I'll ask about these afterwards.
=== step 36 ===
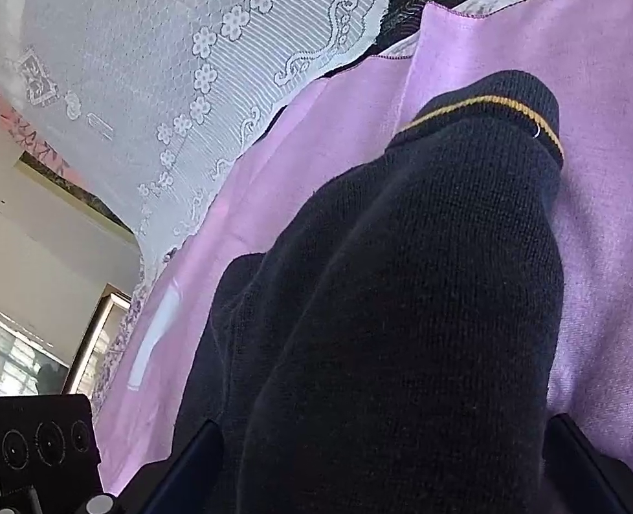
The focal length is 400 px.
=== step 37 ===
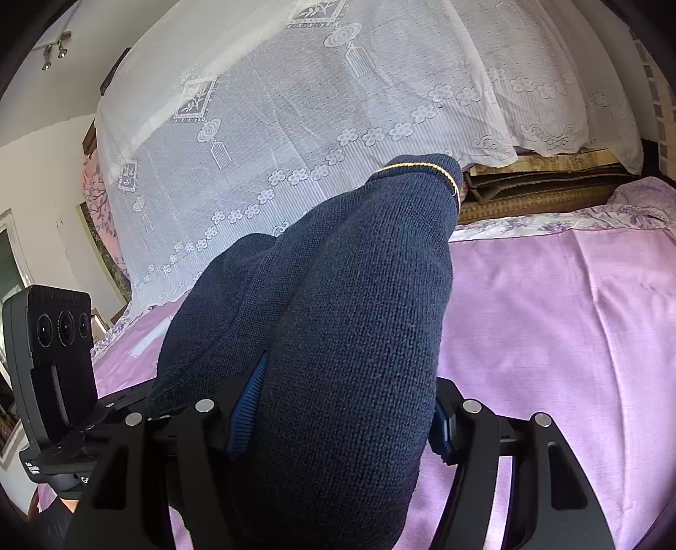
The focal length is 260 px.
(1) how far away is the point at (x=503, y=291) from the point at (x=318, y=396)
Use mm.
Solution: Approx. 291 mm
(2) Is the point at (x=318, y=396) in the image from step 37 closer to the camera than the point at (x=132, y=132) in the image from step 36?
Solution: Yep
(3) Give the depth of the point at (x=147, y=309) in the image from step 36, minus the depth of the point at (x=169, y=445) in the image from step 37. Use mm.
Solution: 653 mm
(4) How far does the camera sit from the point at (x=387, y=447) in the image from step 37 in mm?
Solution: Approx. 64 mm
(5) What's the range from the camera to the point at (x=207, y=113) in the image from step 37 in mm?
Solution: Approx. 551 mm
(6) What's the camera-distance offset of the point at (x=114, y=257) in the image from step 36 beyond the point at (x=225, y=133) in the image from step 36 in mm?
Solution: Approx. 986 mm
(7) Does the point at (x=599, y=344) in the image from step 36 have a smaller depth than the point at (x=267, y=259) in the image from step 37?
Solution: Yep
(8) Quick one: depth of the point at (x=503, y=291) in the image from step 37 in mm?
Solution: Approx. 276 mm
